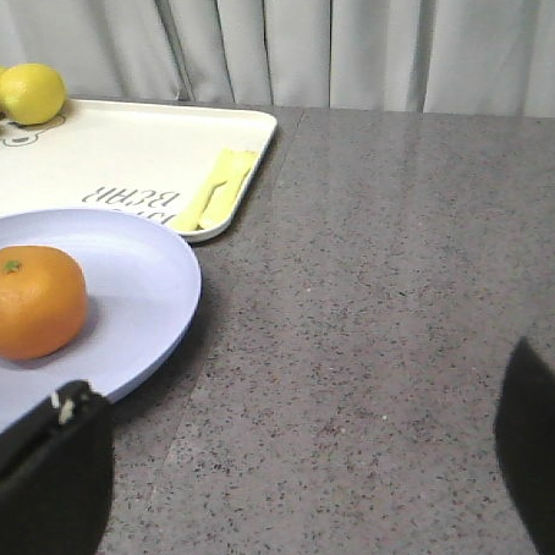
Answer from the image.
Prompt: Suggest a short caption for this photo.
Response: Fruit on a speckled tabletop

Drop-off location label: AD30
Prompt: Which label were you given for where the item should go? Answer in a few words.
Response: AD30

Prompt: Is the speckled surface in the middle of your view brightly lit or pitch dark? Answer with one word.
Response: Bright

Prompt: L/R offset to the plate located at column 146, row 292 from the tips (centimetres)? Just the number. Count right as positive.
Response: -10.6

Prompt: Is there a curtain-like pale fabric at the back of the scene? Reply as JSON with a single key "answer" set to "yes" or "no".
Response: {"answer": "yes"}

